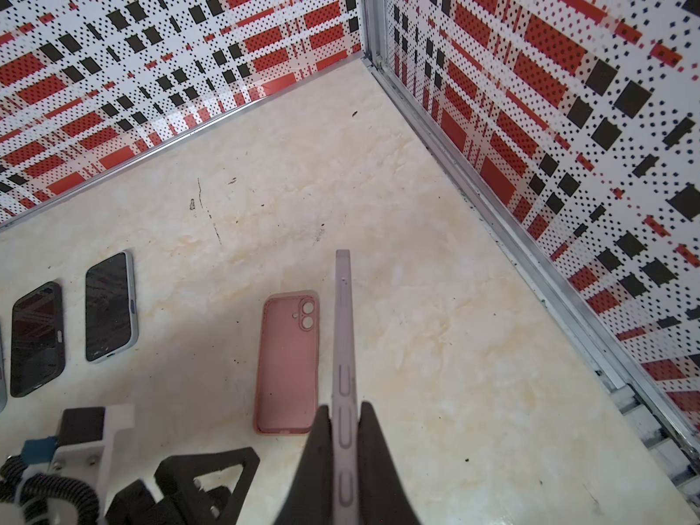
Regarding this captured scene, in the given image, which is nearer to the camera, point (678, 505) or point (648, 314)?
point (678, 505)

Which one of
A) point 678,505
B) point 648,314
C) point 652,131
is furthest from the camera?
point 648,314

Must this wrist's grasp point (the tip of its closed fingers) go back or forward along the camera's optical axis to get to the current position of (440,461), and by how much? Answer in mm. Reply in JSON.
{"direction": "forward", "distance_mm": 203}

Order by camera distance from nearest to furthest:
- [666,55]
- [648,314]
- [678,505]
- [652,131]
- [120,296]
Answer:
[666,55] < [652,131] < [678,505] < [648,314] < [120,296]

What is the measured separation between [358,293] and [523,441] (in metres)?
0.217

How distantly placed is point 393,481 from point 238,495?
0.211m

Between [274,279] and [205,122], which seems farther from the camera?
[205,122]

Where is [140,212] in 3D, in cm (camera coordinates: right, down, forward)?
(-36.2, -8.1, 49.1)

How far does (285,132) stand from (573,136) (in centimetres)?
40.7

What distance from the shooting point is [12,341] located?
41.9 centimetres

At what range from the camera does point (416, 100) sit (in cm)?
55.0

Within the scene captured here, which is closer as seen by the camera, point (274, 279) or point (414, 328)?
point (414, 328)

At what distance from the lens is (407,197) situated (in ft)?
1.374

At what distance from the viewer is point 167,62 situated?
1.619 ft

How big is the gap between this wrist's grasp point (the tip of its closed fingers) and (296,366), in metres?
0.273

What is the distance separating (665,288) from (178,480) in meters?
0.426

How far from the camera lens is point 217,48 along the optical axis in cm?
50.7

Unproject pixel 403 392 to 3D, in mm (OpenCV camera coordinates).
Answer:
(58, 133, 327)

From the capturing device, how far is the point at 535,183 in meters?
0.370

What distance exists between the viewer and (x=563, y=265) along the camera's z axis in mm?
388

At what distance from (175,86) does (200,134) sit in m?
0.088

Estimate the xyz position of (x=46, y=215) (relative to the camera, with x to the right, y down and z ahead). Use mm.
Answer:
(-568, -83, 525)

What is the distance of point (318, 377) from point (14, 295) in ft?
1.761

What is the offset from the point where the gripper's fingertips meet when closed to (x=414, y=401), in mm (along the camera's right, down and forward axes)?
(73, 91, 227)

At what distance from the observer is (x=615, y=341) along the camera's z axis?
13.99 inches

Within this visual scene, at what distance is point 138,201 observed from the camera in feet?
1.646

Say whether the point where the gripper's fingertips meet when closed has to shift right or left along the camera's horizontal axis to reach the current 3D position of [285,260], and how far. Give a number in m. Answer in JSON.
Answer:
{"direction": "left", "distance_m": 0.087}
